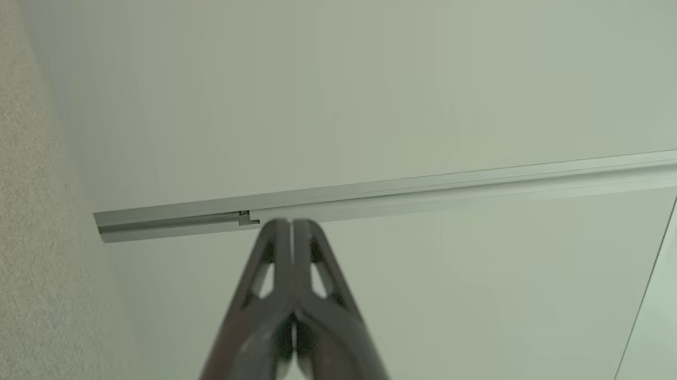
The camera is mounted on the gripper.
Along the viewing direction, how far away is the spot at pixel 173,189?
Approx. 597 mm
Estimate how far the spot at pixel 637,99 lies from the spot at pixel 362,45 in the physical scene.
Approx. 330 mm
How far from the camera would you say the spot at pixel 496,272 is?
Approx. 710 mm
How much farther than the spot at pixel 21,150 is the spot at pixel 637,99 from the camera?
Approx. 289 mm
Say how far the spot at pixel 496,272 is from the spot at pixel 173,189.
Approx. 449 mm
